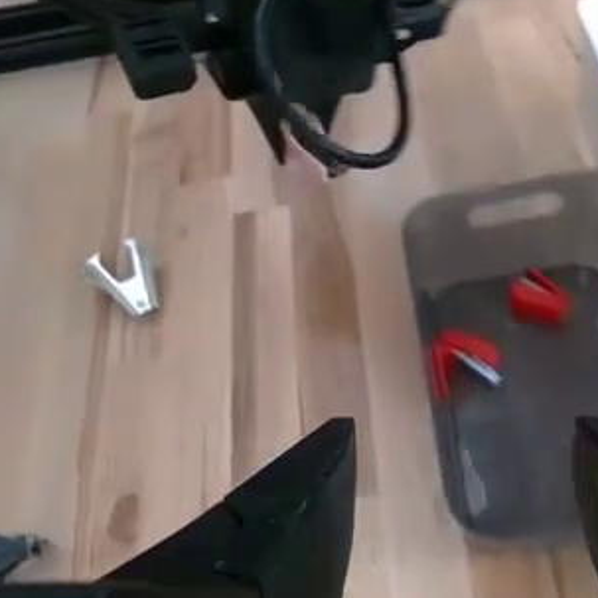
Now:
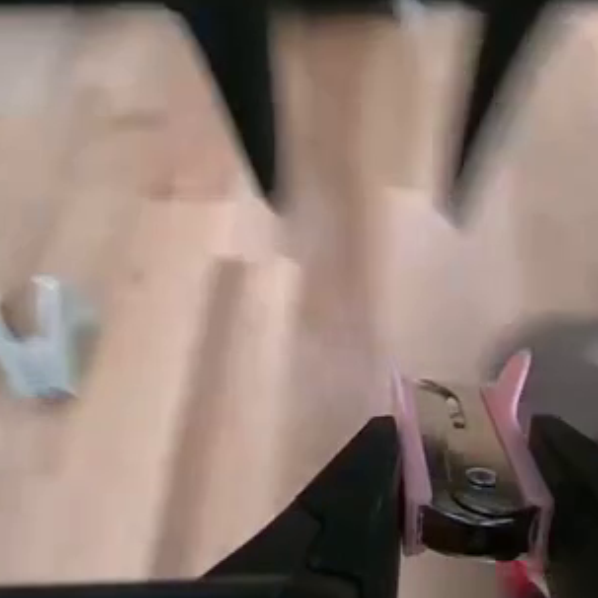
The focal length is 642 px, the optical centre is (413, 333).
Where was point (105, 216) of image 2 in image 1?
[152, 198]
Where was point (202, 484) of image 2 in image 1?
[253, 345]
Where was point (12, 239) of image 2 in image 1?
[94, 224]
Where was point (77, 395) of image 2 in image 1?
[161, 309]
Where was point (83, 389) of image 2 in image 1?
[164, 305]
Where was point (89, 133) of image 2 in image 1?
[126, 145]
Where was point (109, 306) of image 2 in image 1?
[170, 254]
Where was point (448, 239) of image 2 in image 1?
[385, 174]
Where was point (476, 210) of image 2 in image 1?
[401, 146]
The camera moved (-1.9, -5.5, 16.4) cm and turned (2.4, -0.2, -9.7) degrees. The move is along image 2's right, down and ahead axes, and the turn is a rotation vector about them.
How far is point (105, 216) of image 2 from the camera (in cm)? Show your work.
Same point in image 1: (152, 198)
Lens distortion: small
Corrected for the turn = (152, 198) rotated by (-2.4, 0.2, 9.7) degrees = (181, 185)
Shift in x = 181 − 105 = 76 px
Pixels from centre = 181 − 413 = -232 px
Depth = (focal length × move right − pixels from centre × move ahead) / shift = (642 × (-1.9) − (-232) × 16.4) / 76 = (-1219.8 − (-3804.8)) / 76 = 2585 / 76 = 34.0 cm
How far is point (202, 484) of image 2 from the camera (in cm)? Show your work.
Same point in image 1: (253, 345)
Lens distortion: small
Corrected for the turn = (253, 345) rotated by (-2.4, 0.2, 9.7) degrees = (253, 345)
Shift in y = 345 − 484 = -139 px
Pixels from centre = 345 − 333 = 12 px
Depth = (focal length × move down − pixels from centre × move ahead) / shift = (642 × (-5.5) − 12 × 16.4) / (-139) = (-3531 − 196.8) / (-139) = -3727.8 / (-139) = 26.8 cm
